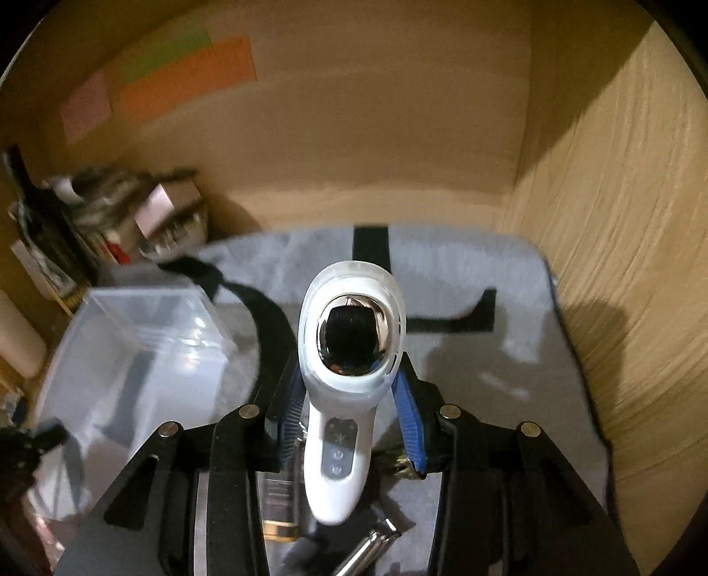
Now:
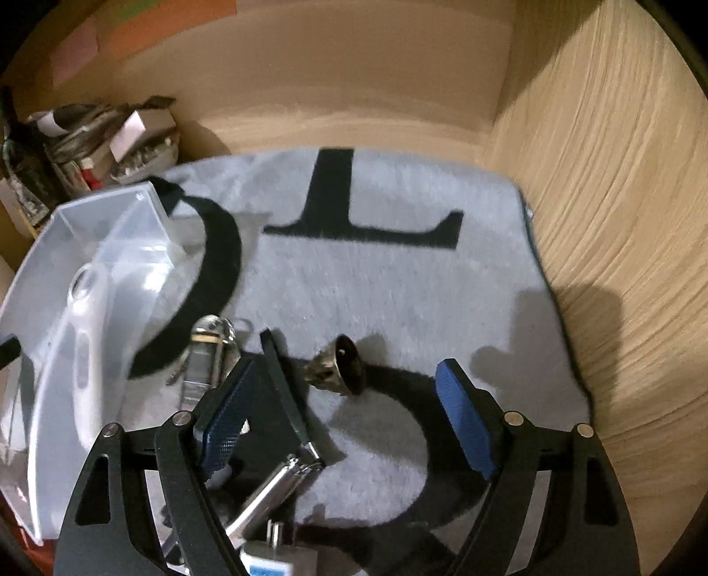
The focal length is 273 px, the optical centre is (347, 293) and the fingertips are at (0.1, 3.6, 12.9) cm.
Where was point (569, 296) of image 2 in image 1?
[592, 360]
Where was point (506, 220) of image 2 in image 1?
[535, 293]
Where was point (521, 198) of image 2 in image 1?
[547, 267]
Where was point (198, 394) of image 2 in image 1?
[280, 490]
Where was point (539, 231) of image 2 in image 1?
[564, 298]
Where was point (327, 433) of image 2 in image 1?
[399, 509]
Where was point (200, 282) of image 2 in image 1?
[260, 380]
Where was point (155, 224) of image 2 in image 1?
[205, 319]
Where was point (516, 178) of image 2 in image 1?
[540, 245]
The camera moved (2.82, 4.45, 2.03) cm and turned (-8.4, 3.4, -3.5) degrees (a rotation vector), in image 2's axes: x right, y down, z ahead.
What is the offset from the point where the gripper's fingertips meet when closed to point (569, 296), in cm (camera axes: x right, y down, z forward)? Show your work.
Match in image 1: (592, 360)
Lens distortion: too large to triangulate
Depth by eye ≈ 16.2 cm
Right of the camera ≈ 17.5 cm
Down from the camera ≈ 0.2 cm
From the fingertips = (right, down, depth) - fingertips = (17.5, 0.2, 16.2) - (0.1, 3.6, 12.9) = (17.4, -3.4, 3.3) cm
Would closing now pinch that exact spot? no
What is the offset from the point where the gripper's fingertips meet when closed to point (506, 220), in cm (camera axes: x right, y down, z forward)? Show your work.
Match in image 1: (535, 293)
Lens distortion: too large to triangulate
Depth by eye ≈ 21.9 cm
Right of the camera ≈ 15.0 cm
Down from the camera ≈ -6.9 cm
From the fingertips = (right, down, depth) - fingertips = (15.0, -6.9, 21.9) - (0.1, 3.6, 12.9) = (14.9, -10.5, 9.0) cm
Would closing now pinch that exact spot? no
